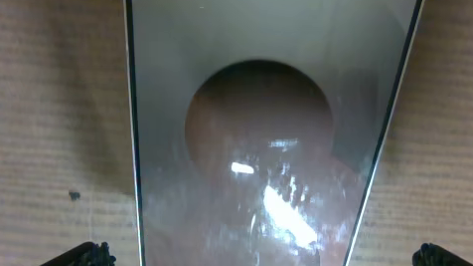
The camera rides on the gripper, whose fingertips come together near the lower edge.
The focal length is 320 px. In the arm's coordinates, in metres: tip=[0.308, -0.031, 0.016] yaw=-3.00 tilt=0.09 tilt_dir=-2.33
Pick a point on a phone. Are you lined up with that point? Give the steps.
Phone: pixel (269, 48)
Where the gripper would land: (255, 223)
Offset right in the image ≈ 0.004 m
Offset up in the image ≈ 0.059 m
Image right, in the arm's axes = (cos(yaw), sin(yaw)) = (cos(-3.00), sin(-3.00)) = (-0.990, -0.141)
Image up, in the arm's axes = (-sin(yaw), cos(yaw)) = (0.141, -0.990)
Move = offset right × image right + offset up × image up = 0.004 × (-0.990, -0.141) + 0.059 × (0.141, -0.990) = (0.004, -0.059) m
Target = tip + move = (0.308, -0.031) + (0.004, -0.059) = (0.312, -0.090) m
Distance to move = √(0.004² + (-0.059)²) = 0.059 m
Lined up (within 0.02 m)? 0.059 ≥ 0.02, so no
